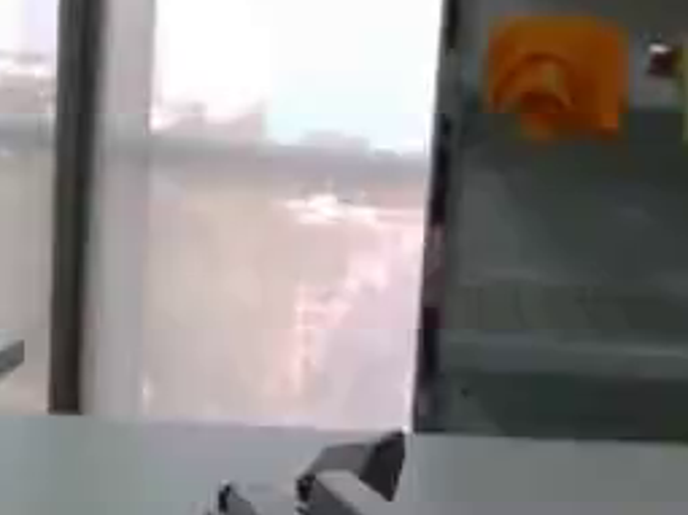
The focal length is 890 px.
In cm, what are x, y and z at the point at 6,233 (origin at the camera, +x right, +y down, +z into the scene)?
(-63.9, -5.0, 190.6)

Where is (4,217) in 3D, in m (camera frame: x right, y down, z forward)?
(-0.644, -0.081, 1.903)

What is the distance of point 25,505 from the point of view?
1.723 ft

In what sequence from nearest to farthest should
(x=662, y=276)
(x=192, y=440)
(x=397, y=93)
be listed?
1. (x=192, y=440)
2. (x=662, y=276)
3. (x=397, y=93)

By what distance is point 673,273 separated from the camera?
150.4cm

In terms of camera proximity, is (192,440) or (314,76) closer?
(192,440)

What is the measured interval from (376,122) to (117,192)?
52.3 cm

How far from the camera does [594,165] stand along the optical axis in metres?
1.491

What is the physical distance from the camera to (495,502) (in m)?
0.527

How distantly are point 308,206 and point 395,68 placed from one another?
314 mm

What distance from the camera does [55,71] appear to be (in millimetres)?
1846

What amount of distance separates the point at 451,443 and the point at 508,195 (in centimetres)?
94.3

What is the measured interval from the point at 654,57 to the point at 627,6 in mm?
354

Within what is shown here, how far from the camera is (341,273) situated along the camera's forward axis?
1781 millimetres

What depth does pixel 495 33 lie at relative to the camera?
1140mm

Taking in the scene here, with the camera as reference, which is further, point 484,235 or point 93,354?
point 93,354

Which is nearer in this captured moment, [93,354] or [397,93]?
[397,93]

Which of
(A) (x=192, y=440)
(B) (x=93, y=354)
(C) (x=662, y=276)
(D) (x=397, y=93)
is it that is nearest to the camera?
(A) (x=192, y=440)

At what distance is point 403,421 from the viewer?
1783 mm

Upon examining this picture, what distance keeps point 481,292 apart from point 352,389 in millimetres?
456

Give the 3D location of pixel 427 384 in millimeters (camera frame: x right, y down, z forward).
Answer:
(103, 152, 1080)

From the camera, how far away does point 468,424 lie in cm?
154.6

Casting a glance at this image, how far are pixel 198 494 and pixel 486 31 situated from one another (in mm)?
1098
